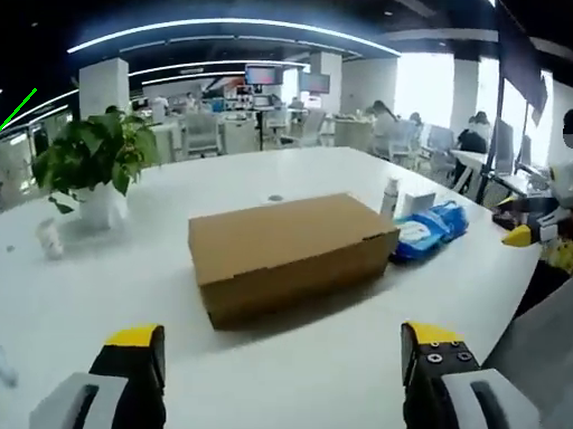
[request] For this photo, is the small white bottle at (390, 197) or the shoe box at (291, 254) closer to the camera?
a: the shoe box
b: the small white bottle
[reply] a: the shoe box
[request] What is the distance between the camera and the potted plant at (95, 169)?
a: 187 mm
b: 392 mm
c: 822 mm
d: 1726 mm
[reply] b: 392 mm
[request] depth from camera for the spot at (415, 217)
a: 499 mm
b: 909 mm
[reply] a: 499 mm
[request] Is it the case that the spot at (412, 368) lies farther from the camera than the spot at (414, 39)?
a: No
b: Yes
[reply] a: No
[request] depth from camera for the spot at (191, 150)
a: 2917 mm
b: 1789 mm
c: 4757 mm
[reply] a: 2917 mm
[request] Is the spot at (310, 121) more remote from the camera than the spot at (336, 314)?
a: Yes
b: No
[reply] a: Yes
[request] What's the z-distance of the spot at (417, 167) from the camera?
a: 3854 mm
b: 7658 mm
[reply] a: 3854 mm
